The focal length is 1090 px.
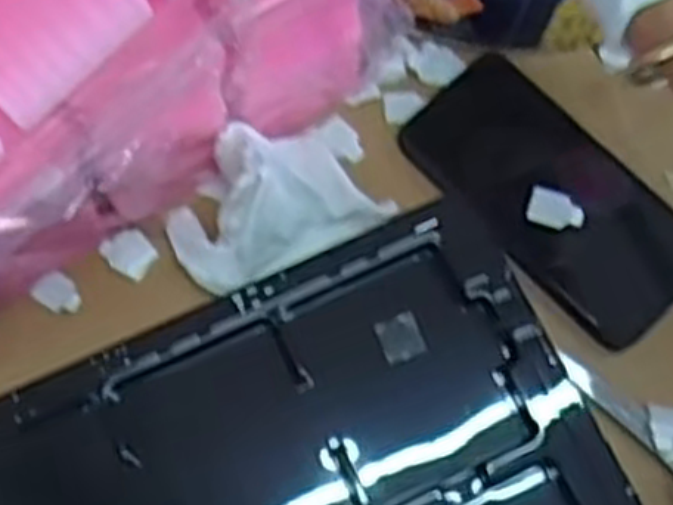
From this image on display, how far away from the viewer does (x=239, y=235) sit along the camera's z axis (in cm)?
55.8

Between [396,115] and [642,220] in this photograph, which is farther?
[642,220]

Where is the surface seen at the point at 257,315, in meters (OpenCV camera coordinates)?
(-0.035, 0.027, 0.478)

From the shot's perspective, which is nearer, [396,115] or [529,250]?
[396,115]

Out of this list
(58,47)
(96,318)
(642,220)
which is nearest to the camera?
(58,47)

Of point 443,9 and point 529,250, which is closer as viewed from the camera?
point 443,9

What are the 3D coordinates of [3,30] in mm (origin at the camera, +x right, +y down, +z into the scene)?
(-130, -86, 415)

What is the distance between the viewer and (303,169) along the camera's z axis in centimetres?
57.9

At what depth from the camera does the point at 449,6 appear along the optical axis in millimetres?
592

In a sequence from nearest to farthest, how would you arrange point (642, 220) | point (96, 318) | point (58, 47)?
1. point (58, 47)
2. point (96, 318)
3. point (642, 220)

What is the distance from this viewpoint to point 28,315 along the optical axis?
1.857 ft

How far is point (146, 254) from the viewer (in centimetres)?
57.9

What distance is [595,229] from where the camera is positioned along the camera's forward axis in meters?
0.711

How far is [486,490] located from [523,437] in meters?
0.028

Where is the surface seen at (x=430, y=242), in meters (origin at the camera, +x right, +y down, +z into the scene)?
(0.042, -0.004, 0.490)

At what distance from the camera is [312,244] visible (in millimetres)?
582

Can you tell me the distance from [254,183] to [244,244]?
0.107 feet

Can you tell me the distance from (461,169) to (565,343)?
0.602ft

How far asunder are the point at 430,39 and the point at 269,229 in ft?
0.484

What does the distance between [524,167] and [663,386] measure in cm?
19.6

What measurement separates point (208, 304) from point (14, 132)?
18.1 centimetres

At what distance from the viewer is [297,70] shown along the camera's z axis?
561mm

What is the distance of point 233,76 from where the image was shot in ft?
1.770
